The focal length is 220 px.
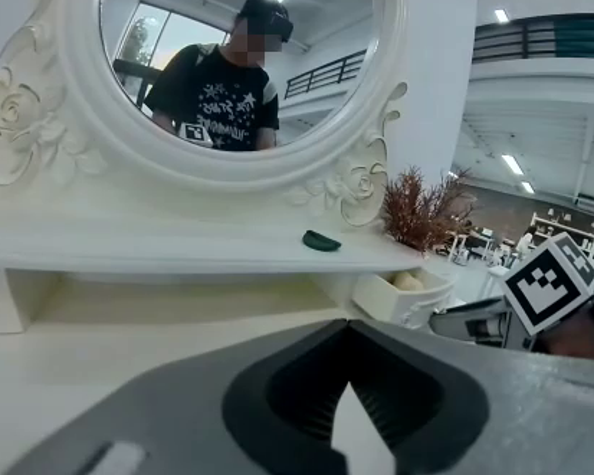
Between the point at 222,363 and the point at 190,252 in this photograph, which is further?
the point at 190,252

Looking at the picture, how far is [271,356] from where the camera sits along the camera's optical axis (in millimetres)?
78

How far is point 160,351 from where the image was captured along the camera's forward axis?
7.43 inches

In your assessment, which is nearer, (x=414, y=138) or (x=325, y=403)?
(x=325, y=403)

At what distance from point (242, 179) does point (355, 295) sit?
229 millimetres

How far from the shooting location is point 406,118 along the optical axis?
1.255 feet

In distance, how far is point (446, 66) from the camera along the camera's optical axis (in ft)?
1.296

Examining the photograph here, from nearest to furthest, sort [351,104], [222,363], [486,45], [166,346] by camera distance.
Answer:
[222,363] → [166,346] → [351,104] → [486,45]

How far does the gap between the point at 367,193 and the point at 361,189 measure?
19 mm

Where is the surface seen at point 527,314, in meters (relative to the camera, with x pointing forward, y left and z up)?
(0.121, -0.193, -0.076)

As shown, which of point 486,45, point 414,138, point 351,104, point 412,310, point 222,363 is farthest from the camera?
point 486,45

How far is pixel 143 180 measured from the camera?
232 millimetres

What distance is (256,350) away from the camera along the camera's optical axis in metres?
0.083

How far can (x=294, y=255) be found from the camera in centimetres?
25.1

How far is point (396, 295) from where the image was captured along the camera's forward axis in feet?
0.815

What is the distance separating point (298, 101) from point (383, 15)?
0.885ft

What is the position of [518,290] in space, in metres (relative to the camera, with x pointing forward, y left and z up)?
(0.133, -0.194, -0.055)

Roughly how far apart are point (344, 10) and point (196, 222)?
0.438m

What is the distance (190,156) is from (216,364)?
236 mm

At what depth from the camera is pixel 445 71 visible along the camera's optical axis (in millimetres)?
398

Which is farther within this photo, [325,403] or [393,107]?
[393,107]

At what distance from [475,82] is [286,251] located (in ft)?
9.739

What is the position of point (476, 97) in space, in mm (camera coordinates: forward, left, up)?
(1597, -1976, 1575)
